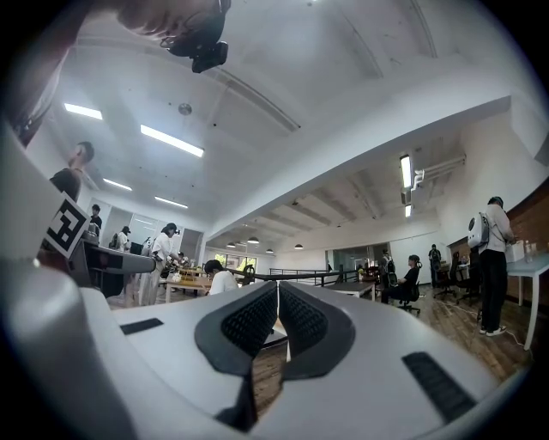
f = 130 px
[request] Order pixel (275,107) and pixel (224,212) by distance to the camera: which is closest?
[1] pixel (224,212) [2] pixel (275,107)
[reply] 2
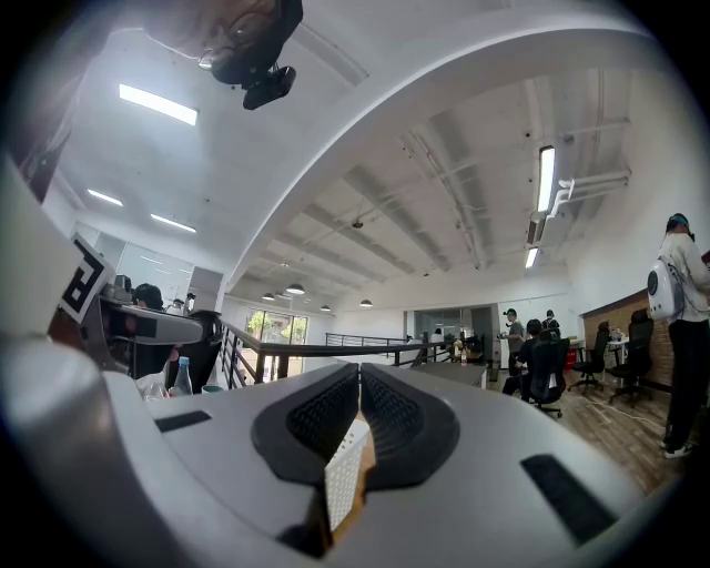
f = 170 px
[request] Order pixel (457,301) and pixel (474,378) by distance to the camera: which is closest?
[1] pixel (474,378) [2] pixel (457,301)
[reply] 1
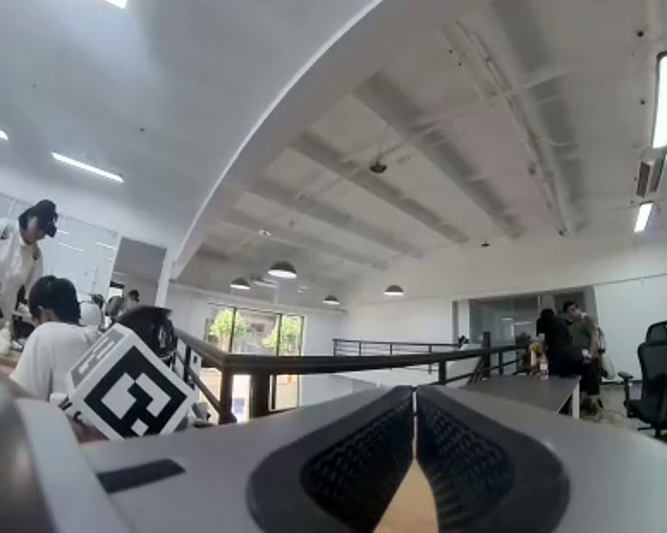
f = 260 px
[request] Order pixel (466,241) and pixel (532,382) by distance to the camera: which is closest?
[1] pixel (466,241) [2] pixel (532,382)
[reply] 2
